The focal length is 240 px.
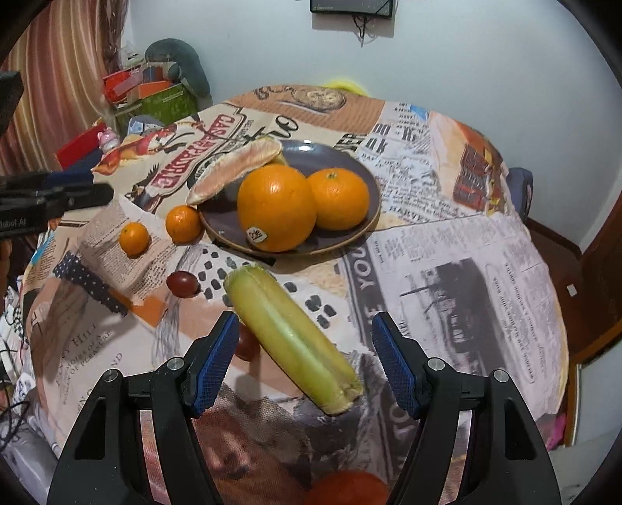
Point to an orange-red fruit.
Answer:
(346, 486)

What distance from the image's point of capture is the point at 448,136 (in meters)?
0.35

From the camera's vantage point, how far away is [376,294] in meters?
0.19

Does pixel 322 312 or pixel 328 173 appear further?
pixel 328 173

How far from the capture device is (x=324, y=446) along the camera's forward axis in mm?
118

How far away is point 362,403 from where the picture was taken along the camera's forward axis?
0.14 m

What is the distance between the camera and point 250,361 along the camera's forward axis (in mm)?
149

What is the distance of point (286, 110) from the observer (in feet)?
1.42

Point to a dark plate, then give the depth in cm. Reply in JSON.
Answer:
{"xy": [350, 163], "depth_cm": 27.5}

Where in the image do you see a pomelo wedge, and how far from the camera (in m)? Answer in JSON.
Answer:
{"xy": [233, 167], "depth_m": 0.211}

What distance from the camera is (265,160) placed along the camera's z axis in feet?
0.69

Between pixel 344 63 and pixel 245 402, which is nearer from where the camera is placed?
pixel 245 402

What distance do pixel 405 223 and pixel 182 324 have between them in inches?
8.86

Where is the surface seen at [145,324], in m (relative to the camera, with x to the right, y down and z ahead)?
(-0.126, 0.053, 0.156)

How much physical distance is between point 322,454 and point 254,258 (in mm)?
160

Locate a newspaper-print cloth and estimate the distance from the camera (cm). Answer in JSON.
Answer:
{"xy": [467, 253], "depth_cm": 20.8}

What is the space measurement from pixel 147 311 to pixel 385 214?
24.3 centimetres

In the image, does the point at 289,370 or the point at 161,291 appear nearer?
the point at 289,370

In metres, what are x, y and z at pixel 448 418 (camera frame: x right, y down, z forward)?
(0.039, 0.044, 0.046)

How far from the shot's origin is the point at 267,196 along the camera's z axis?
15.4cm
